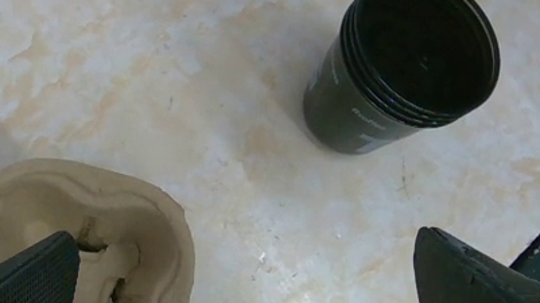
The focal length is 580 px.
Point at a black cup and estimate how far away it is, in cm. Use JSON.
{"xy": [412, 62], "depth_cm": 35.0}
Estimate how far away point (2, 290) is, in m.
0.10
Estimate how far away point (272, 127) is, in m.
0.40
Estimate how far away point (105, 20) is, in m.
0.38
